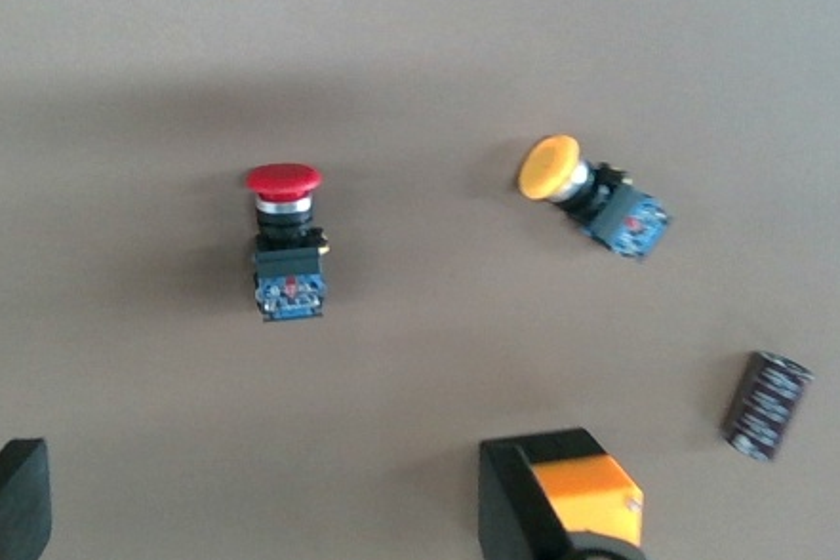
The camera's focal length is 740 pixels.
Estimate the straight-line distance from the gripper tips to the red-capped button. 0.222 meters
